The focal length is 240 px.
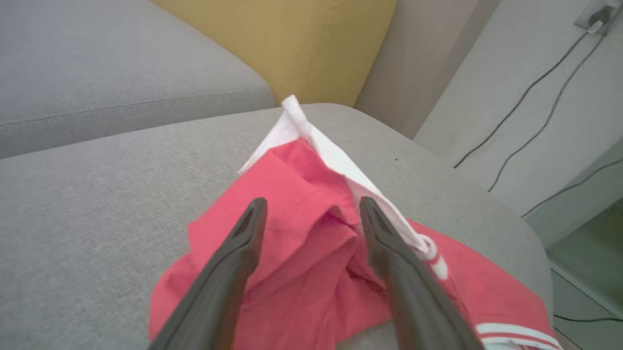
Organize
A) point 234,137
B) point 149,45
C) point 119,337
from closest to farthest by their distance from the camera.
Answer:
point 119,337
point 234,137
point 149,45

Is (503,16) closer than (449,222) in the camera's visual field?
No

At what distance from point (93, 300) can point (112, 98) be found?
0.299 m

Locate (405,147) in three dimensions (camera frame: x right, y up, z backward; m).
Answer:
(0.180, 0.074, -0.455)

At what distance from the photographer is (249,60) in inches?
23.68

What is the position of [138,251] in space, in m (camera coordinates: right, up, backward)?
(-0.115, -0.043, -0.154)

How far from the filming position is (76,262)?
13.8cm

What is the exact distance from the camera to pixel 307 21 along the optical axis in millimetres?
478

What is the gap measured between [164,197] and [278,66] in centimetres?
46.6

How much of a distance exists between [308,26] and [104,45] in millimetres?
370

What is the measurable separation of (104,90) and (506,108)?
97.4 cm

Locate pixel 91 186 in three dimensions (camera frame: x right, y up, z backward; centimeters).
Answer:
(-17.4, 0.0, -18.1)

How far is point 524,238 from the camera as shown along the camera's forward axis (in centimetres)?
36.4

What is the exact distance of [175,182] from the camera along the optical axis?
208mm

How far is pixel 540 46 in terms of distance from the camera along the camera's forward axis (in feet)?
2.030

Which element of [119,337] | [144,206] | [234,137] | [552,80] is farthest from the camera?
[552,80]

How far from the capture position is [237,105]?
0.473 meters

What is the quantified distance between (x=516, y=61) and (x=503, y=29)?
0.097m

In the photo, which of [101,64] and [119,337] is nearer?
[119,337]

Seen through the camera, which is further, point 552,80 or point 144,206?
point 552,80

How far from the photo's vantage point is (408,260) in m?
0.071

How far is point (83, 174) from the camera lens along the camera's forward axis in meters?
0.188

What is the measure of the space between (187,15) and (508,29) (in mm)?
939
